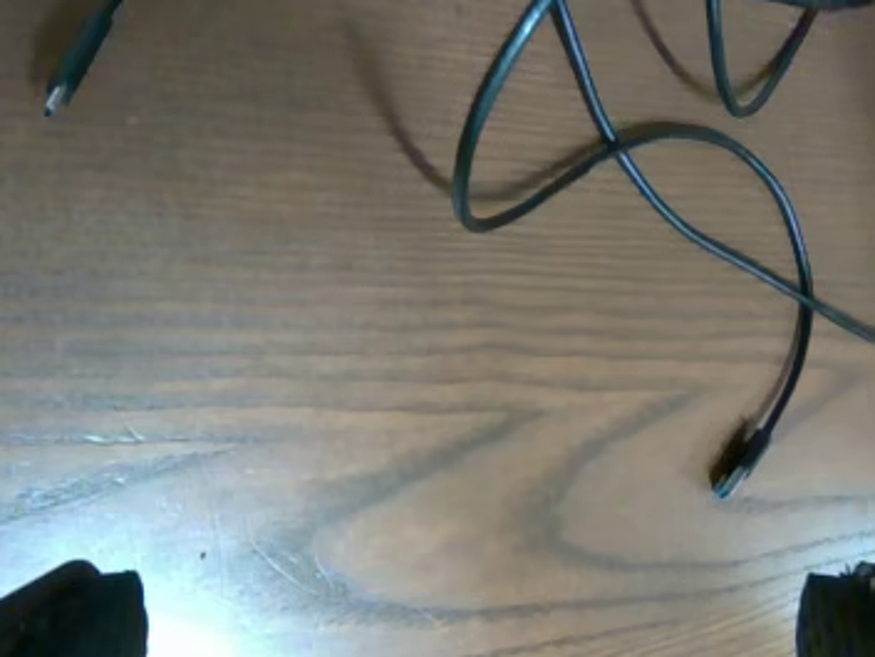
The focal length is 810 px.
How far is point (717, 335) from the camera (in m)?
0.35
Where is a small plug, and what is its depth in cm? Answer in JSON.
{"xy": [749, 445], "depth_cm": 36.0}
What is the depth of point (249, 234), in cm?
24.8
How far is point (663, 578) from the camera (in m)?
0.34
